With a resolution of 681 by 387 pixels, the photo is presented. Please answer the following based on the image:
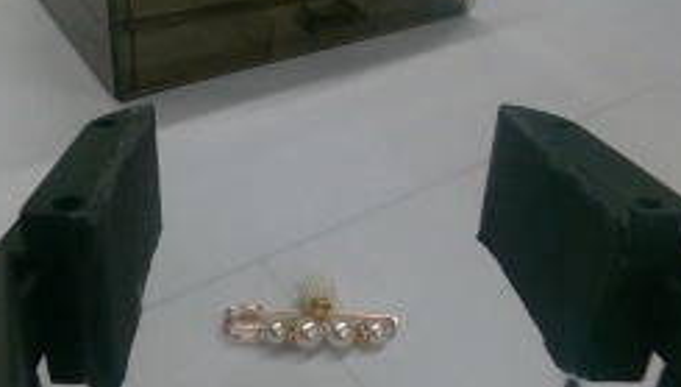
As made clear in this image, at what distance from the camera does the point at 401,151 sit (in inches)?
10.71

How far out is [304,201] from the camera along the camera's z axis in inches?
9.29

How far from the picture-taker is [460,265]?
22.8cm

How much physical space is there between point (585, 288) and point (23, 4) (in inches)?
12.37

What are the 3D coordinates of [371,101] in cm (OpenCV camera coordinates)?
(1.4, -4.4, 29.6)

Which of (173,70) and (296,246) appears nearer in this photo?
(296,246)

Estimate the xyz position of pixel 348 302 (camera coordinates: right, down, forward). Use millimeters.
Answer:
(2, 37, 205)

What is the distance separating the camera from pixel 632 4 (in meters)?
0.448

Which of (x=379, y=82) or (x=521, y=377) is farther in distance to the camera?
(x=379, y=82)

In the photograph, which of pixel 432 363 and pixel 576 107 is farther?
pixel 576 107

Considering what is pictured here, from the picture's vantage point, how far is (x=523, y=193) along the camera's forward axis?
10.6 centimetres

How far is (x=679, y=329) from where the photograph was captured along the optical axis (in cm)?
8.1

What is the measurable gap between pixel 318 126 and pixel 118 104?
0.291ft

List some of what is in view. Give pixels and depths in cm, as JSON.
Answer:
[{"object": "small gold hair clip", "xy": [312, 324], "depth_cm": 18.6}]

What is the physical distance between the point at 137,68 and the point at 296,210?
95 millimetres

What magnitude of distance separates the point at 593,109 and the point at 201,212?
0.220m

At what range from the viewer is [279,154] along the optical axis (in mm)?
253

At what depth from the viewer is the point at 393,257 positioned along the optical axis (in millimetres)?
224
